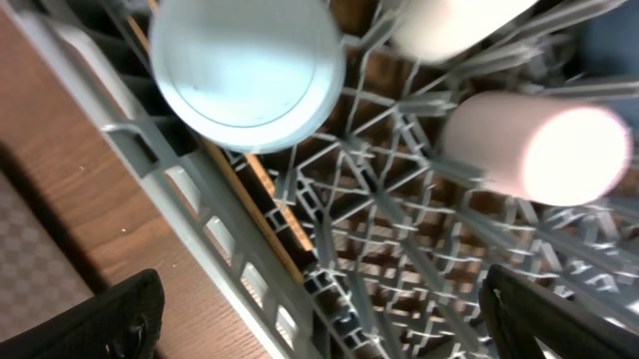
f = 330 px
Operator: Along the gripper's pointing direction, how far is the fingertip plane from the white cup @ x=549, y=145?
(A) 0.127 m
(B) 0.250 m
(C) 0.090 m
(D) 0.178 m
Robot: C
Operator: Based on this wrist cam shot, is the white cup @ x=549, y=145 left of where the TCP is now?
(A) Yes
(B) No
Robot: B
